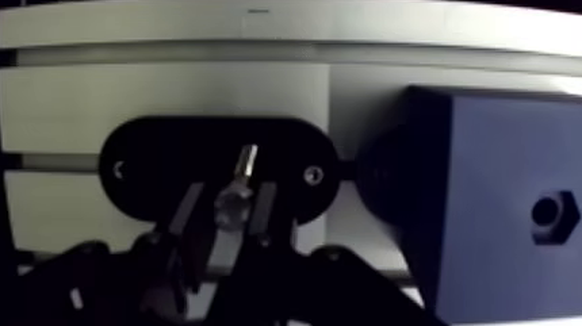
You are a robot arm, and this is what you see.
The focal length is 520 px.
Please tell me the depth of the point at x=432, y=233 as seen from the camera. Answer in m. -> Approx. 0.165 m.
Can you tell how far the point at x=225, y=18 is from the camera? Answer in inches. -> Approx. 8.3 in.
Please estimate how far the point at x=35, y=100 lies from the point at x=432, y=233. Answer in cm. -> Approx. 18.4 cm.
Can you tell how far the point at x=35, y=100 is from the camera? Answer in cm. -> Approx. 22.2 cm.
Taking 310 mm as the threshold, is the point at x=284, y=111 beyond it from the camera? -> No.
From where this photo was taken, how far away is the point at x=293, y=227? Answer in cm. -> Approx. 15.5 cm.
